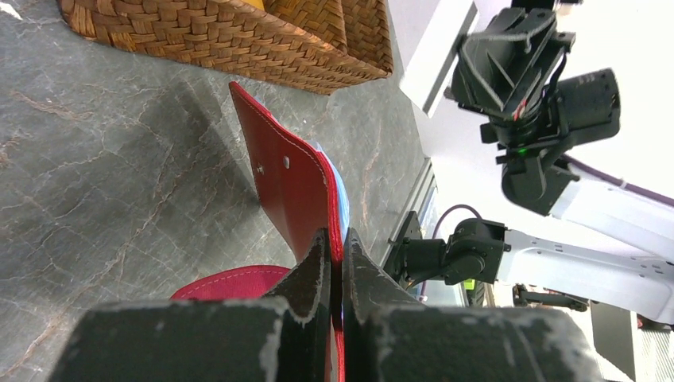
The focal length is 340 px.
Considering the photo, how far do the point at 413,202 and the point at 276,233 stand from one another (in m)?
0.39

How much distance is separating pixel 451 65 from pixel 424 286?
463 millimetres

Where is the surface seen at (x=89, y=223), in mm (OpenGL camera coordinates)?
(-124, -15, -166)

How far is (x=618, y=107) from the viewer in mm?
339

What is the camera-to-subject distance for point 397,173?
571mm

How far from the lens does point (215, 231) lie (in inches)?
9.16

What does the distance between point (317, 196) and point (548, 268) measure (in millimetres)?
410

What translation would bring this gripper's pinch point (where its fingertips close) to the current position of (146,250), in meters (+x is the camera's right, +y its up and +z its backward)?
(-0.107, -0.014, -0.040)

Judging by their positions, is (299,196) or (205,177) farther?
(205,177)

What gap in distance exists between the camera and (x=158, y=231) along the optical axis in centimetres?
19.7

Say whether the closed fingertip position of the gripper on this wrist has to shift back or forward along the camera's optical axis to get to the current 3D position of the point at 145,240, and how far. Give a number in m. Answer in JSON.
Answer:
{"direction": "forward", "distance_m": 0.040}

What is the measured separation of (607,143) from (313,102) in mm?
567

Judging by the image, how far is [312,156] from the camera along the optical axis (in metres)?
0.14

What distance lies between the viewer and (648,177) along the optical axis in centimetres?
61.9

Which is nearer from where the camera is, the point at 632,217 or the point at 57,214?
the point at 57,214

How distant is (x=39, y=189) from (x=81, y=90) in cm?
5.2

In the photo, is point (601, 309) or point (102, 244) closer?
point (102, 244)

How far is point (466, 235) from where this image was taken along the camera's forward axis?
1.555 feet

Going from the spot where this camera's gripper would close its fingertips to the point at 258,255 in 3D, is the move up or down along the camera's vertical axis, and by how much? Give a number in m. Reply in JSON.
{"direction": "down", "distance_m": 0.031}

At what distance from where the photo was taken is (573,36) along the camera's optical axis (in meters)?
0.30

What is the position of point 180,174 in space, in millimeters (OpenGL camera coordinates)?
(-101, 11, -213)

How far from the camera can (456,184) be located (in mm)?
778

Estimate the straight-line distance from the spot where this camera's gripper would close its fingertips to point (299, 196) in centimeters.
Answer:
3.0

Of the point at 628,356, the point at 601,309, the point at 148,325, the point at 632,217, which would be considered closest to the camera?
the point at 148,325

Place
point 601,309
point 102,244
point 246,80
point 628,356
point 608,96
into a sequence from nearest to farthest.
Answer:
point 102,244
point 246,80
point 608,96
point 628,356
point 601,309

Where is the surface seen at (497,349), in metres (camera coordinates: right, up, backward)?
(0.014, -0.014, -0.031)

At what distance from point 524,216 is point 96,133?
77.6cm
